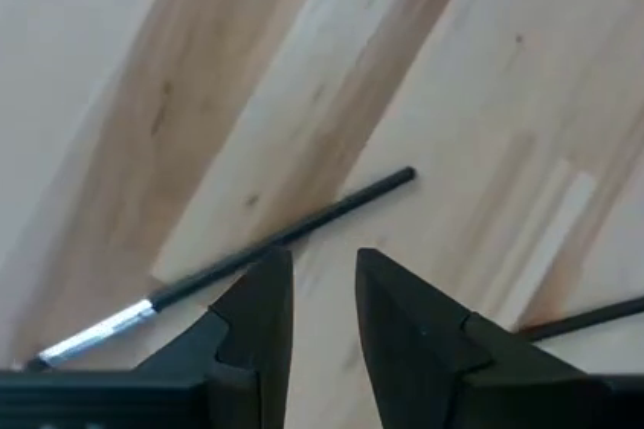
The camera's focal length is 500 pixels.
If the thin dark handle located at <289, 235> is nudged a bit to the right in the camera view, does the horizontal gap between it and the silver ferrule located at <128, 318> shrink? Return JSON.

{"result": "no"}

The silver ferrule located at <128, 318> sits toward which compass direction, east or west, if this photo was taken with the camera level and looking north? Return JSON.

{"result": "west"}

